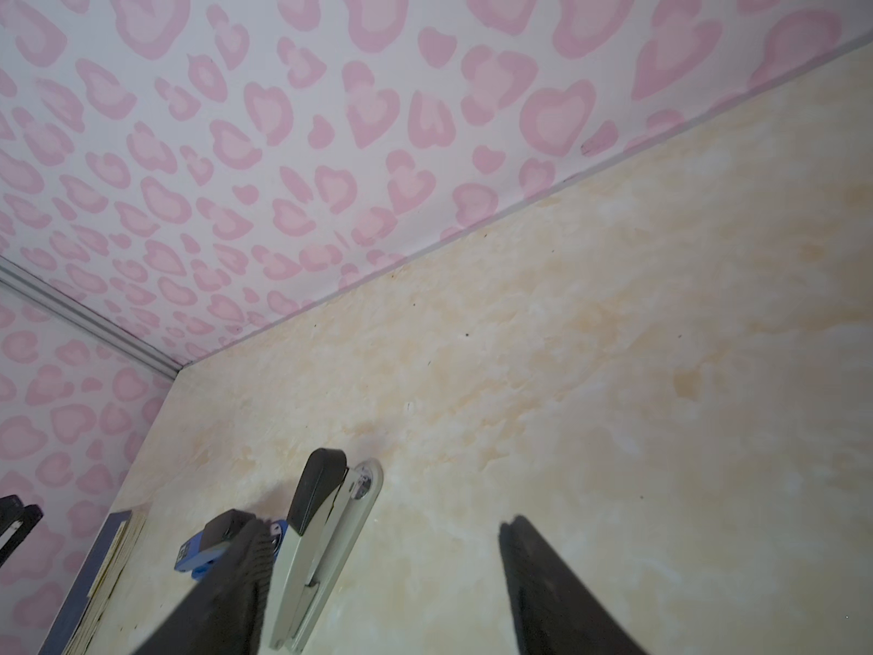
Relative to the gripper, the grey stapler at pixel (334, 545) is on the left.
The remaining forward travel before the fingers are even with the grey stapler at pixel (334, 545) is 6.0 inches.
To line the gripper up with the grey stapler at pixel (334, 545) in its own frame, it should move 1.7 inches to the left and 8.8 inches down.
